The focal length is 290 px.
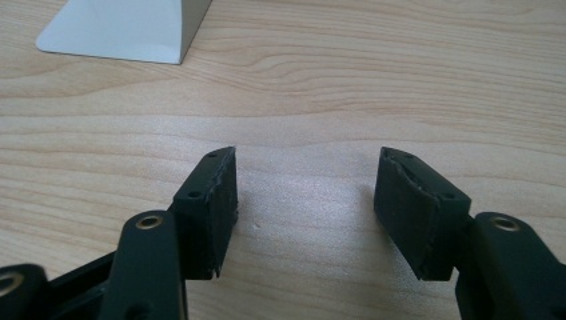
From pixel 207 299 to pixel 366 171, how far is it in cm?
7.4

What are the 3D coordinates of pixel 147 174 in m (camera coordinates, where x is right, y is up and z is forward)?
(-0.055, -0.006, 0.117)

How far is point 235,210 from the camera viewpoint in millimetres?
104

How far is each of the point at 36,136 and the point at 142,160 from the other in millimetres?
52

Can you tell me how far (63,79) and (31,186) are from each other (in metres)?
0.059

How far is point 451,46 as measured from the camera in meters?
0.151

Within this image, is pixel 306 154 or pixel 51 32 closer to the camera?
pixel 306 154

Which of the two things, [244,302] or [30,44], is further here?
[30,44]

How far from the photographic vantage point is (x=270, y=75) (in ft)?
0.468

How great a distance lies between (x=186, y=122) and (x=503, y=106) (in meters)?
0.143

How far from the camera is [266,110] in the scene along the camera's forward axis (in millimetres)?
132

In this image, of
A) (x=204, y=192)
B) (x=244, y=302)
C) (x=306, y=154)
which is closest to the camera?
(x=204, y=192)

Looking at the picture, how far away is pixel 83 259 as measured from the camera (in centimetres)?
10.1

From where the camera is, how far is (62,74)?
0.480 feet

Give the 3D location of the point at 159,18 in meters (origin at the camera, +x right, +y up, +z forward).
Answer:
(-0.071, 0.082, 0.166)

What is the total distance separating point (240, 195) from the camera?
0.368ft

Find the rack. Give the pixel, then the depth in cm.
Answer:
[126,27], 16.3 cm

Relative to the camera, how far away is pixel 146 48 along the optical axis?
154mm
